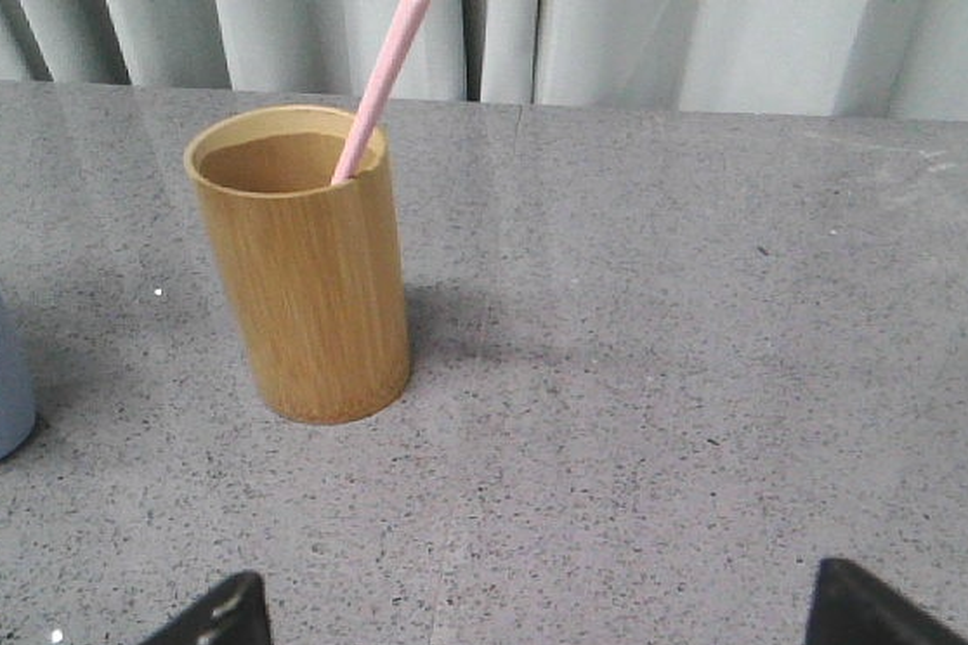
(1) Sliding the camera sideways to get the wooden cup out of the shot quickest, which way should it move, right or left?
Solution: right
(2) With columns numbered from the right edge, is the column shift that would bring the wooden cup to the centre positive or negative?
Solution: negative
